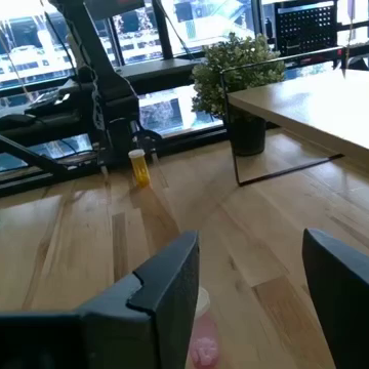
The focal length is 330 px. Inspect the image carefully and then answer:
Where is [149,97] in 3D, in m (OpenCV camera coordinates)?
(-0.123, -0.313, 1.212)

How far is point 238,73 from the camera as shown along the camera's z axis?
1.771 ft

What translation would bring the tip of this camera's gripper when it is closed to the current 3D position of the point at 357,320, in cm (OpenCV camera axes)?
(1.4, 1.1, -3.8)

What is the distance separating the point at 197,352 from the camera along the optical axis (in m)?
0.272

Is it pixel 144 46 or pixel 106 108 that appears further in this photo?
pixel 144 46

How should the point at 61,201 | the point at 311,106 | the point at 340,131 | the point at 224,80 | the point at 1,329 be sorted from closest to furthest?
the point at 1,329
the point at 340,131
the point at 311,106
the point at 224,80
the point at 61,201

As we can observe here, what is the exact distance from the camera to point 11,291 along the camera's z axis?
40.7 centimetres

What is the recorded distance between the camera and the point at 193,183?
1.931 feet

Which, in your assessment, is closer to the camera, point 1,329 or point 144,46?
point 1,329

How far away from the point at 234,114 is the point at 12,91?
10.656ft

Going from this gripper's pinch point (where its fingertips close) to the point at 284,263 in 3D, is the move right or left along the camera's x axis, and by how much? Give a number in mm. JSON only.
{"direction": "right", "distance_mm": 83}

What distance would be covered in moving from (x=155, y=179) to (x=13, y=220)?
0.248m

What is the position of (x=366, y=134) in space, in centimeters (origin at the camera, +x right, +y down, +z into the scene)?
(13.4, -3.8, 23.1)

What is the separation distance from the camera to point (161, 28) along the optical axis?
4.752 ft

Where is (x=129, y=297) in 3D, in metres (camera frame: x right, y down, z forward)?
(-0.010, 0.021, 0.064)

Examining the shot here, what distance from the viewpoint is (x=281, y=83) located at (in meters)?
0.479

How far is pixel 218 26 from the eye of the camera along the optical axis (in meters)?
3.272

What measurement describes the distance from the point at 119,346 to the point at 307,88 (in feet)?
1.427

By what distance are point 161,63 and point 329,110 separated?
1.126 m

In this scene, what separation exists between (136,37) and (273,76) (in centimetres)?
221.0

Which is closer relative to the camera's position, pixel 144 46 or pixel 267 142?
pixel 267 142

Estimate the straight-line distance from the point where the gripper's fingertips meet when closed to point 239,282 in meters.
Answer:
0.244

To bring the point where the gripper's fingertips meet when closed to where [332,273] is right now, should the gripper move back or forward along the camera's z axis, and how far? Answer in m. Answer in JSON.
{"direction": "back", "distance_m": 0.027}

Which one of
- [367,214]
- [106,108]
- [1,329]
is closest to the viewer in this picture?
[1,329]

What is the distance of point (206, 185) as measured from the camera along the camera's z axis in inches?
22.34

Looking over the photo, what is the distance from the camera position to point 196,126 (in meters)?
0.851

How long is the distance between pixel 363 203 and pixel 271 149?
0.905 feet
